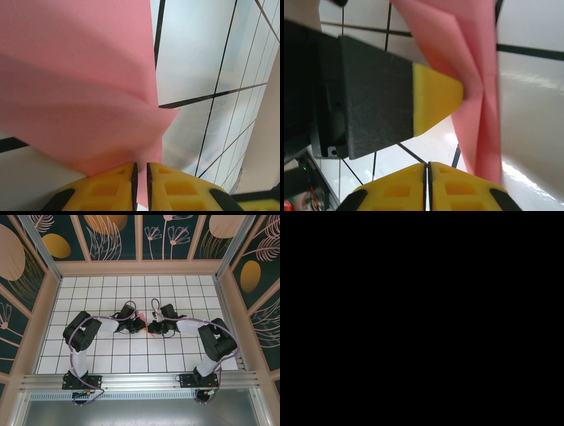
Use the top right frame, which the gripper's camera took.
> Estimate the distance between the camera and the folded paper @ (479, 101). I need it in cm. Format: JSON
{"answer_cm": 10.7}
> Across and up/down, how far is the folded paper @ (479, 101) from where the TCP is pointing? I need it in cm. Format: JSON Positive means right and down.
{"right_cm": 3.2, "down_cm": -2.8}
